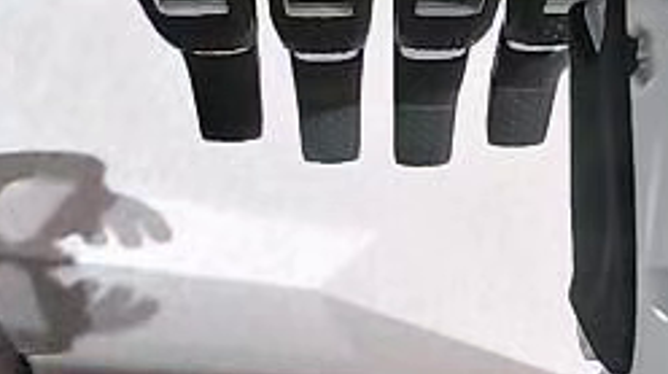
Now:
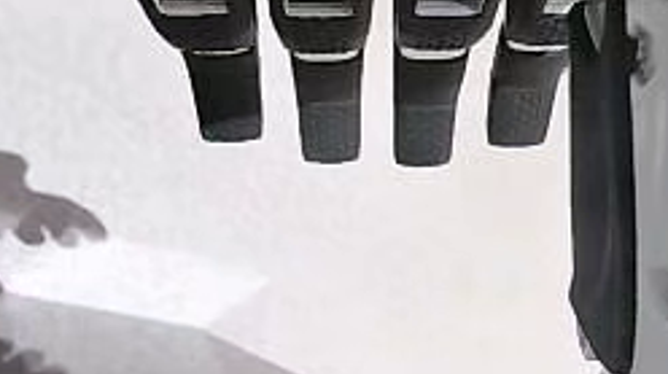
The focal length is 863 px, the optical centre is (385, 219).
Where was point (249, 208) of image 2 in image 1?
[345, 170]
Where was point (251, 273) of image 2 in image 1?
[354, 233]
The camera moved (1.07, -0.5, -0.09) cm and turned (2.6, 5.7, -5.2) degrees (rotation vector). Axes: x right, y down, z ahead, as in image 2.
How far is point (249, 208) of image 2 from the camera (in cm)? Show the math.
Same point in image 1: (345, 170)
Lens distortion: small
Without the rotation = (345, 170) rotated by (-2.6, -5.7, 5.2) degrees = (261, 202)
Parallax in x = 261 − 249 = 12 px
Pixels from centre = 261 − 385 = -124 px
Depth = (focal length × move right − pixels from centre × move ahead) / parallax = (863 × 1.07 − (-124) × (-0.09)) / 12 = (923.41 − 11.16) / 12 = 912.25 / 12 = 76.0 cm
